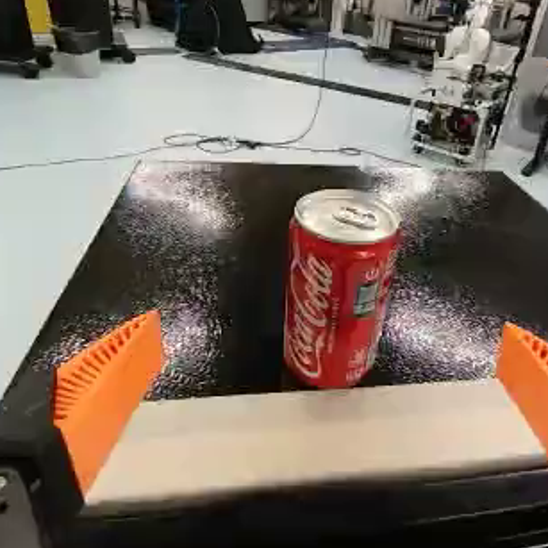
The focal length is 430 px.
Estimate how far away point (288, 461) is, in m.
0.211
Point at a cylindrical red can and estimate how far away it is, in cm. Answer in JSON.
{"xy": [343, 231], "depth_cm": 20.5}
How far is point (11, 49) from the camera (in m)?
3.486
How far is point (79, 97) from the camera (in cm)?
325.5
